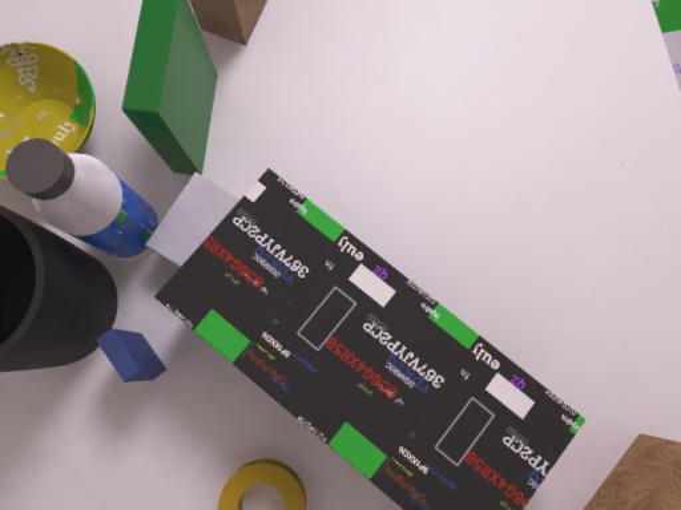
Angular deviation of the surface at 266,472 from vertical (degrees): 89
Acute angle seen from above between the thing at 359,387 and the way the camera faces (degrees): 54
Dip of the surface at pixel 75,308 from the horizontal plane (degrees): 88
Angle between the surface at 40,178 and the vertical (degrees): 90
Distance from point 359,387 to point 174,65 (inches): 9
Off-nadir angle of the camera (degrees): 11
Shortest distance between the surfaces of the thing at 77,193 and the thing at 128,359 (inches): 2
